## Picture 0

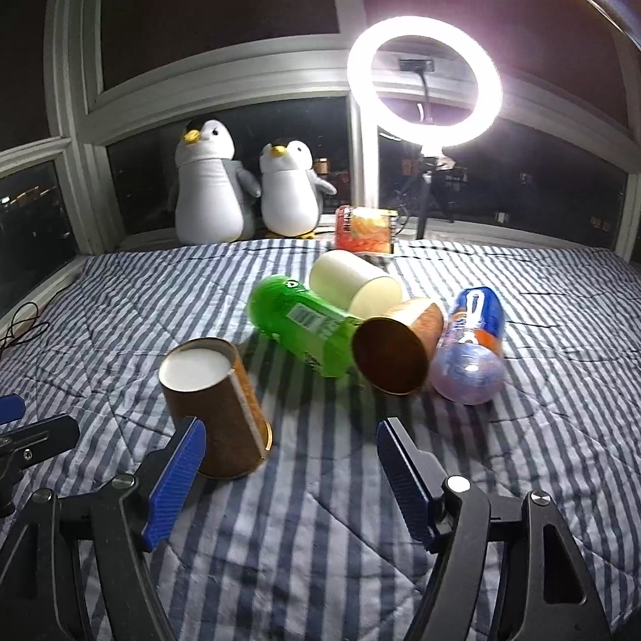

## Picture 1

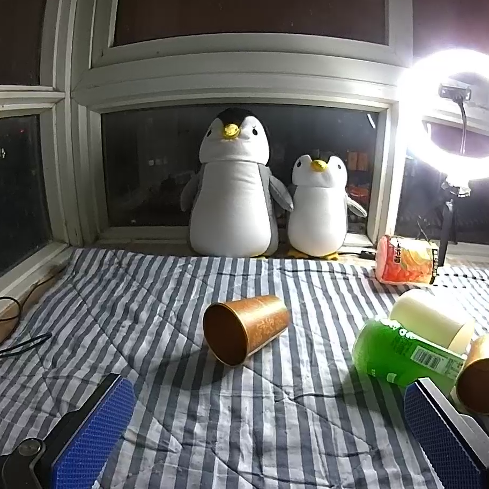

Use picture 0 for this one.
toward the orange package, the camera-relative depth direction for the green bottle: farther
